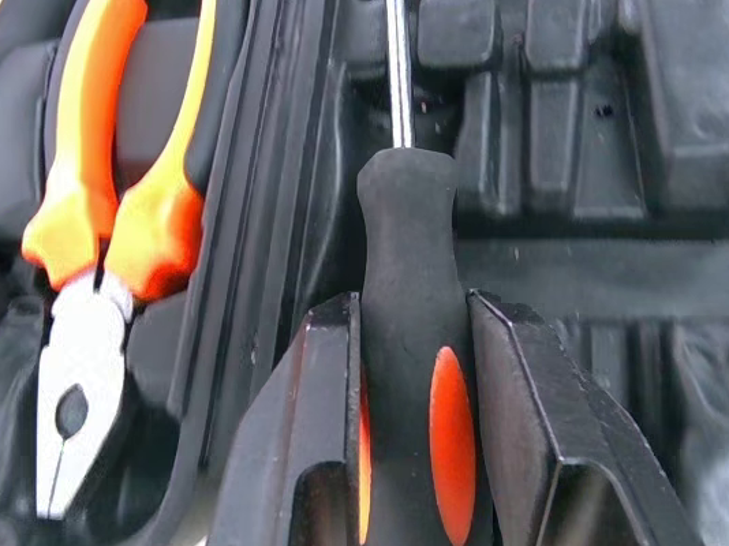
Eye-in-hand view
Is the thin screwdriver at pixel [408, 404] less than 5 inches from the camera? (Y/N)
Y
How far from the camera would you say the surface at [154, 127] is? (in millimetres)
roughly 131 millimetres
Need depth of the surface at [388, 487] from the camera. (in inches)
roughly 3.2 inches
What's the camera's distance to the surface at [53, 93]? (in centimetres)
roughly 13.6 centimetres
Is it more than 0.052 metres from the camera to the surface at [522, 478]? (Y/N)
Y
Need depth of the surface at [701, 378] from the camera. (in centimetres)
roughly 8.8 centimetres
